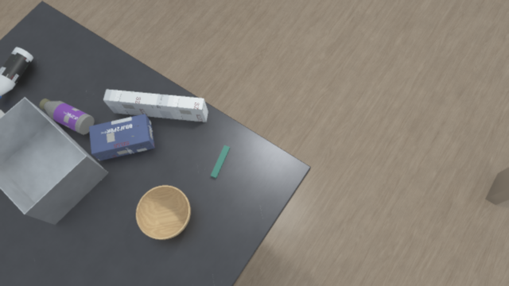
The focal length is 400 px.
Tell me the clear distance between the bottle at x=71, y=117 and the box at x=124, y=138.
about 2.4 centimeters

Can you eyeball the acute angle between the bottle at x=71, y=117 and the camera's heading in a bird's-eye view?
about 58 deg

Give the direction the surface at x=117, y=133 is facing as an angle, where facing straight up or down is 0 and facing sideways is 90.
about 0 deg

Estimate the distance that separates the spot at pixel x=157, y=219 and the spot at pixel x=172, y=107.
about 28.4 centimeters

